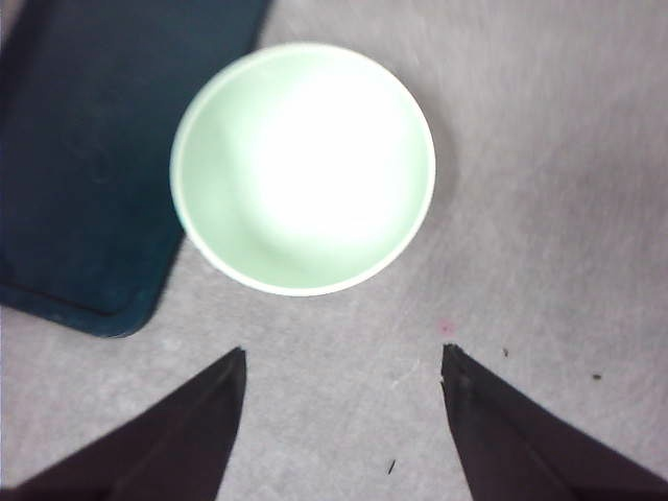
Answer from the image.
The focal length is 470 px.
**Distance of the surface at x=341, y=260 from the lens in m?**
0.271

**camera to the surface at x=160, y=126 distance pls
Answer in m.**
0.305

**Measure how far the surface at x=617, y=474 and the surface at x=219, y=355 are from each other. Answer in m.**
0.246

